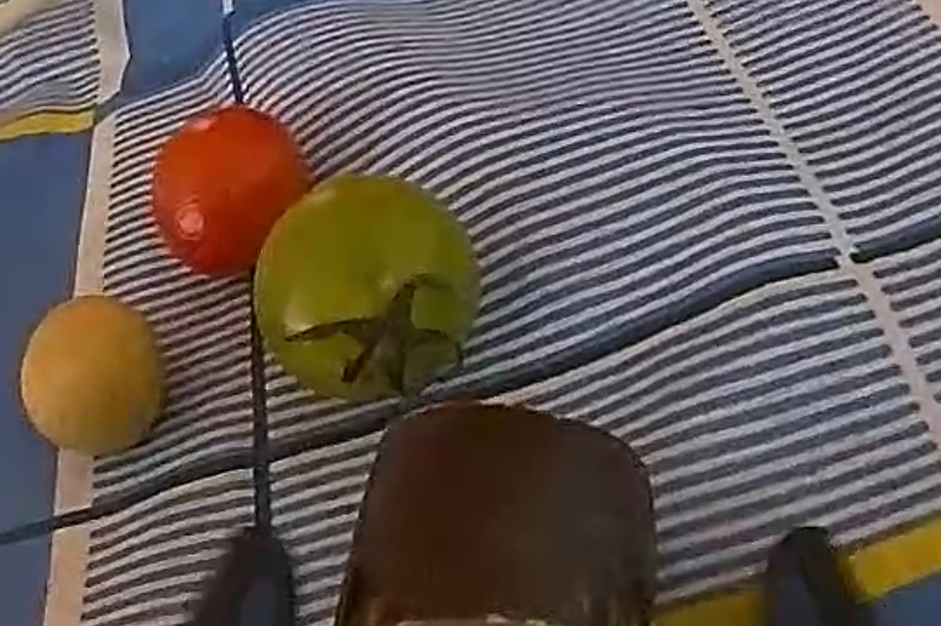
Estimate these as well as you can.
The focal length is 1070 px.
If paint floods the photo upward from the bottom, does the red tomato near <225, 174> stay clear of it longer than the cut eggplant chunk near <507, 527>? yes
If this image loads line by line from the top down, which of the cut eggplant chunk or the red tomato near <225, 174> appears on screen first? the red tomato
Is the red tomato near <225, 174> closer to the image's left edge than to its right edge? yes
Which way, left or right in the image, would the red tomato near <225, 174> be shoved if the cut eggplant chunk were pushed straight into it? left
